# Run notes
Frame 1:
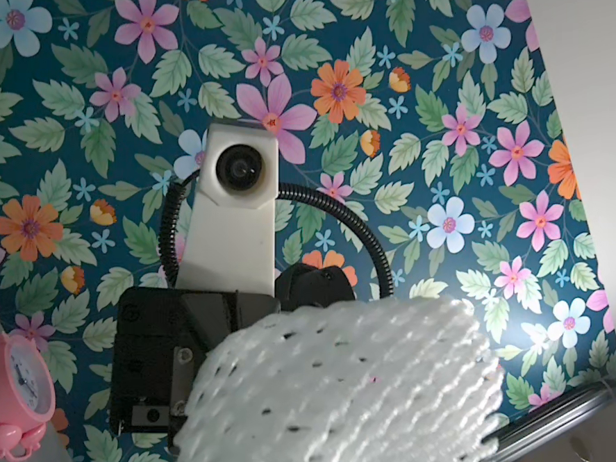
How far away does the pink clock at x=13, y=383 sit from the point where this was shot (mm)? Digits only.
509

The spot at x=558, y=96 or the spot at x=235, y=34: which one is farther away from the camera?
spot at x=558, y=96

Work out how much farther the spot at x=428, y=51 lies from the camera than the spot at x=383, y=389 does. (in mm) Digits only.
664

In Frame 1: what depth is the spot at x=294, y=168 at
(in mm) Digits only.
740

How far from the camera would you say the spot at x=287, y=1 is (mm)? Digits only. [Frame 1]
715

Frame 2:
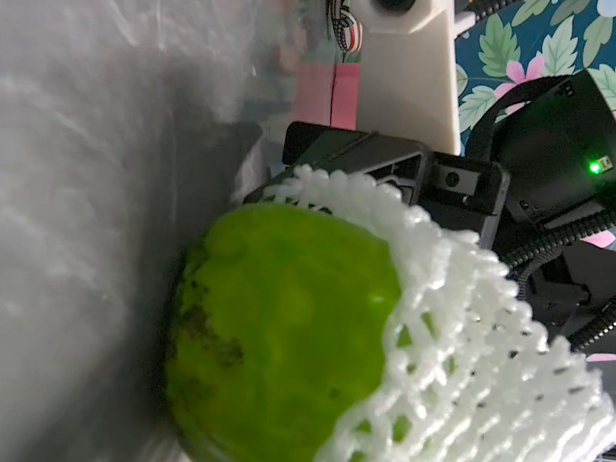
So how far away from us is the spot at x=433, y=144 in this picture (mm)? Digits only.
196

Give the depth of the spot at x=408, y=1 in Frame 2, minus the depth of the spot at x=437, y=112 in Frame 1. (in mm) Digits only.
-611

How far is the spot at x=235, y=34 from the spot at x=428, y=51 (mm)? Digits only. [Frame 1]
306

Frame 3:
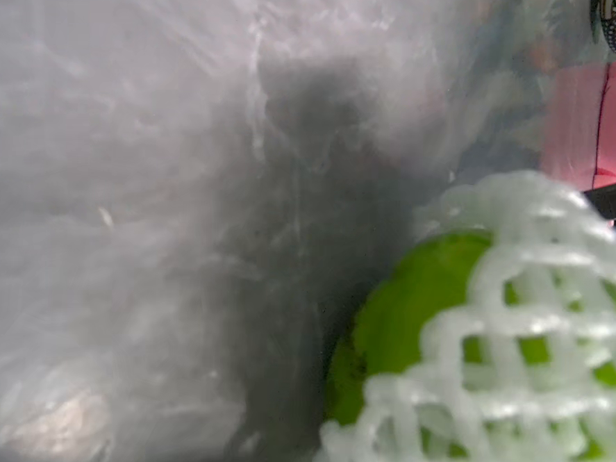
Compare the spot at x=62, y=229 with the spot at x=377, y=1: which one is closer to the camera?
spot at x=62, y=229

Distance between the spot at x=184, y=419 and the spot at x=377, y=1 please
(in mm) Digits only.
100

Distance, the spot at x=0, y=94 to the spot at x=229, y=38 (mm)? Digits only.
39

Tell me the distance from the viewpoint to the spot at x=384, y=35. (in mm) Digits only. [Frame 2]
185

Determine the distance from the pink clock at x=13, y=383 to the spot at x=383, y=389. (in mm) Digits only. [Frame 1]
552

